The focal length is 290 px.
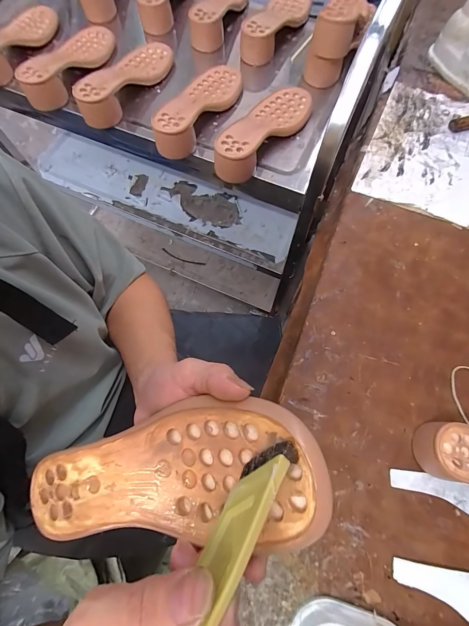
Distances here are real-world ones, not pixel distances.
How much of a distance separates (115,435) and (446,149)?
0.704 meters

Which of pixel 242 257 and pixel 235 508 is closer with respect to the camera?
pixel 235 508

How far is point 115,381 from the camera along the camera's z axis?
1.227ft

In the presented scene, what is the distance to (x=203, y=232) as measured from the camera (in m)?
0.788

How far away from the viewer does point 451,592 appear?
0.319m

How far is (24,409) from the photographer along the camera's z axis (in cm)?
26.5

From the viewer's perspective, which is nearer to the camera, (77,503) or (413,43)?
(77,503)

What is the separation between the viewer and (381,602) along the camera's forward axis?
1.069ft

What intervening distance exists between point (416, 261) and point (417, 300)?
70mm

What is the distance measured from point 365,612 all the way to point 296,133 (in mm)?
671

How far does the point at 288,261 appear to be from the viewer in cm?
66.9

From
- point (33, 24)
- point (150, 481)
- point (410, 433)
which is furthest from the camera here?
point (33, 24)

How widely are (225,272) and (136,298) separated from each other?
2.321 ft

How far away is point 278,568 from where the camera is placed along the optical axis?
338mm

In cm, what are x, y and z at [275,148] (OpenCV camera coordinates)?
(7.2, -28.4, 51.2)

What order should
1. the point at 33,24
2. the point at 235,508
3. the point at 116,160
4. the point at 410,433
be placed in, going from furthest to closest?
1. the point at 116,160
2. the point at 33,24
3. the point at 410,433
4. the point at 235,508

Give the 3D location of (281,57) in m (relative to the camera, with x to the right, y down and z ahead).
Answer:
(0.094, -0.510, 0.591)

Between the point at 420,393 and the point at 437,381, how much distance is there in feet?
0.104

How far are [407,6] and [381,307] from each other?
2.912 feet

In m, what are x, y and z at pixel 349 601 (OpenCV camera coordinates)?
(0.129, 0.322, 0.326)

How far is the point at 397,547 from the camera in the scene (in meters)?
0.341

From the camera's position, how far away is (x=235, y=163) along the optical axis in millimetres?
443

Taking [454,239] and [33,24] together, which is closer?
[454,239]
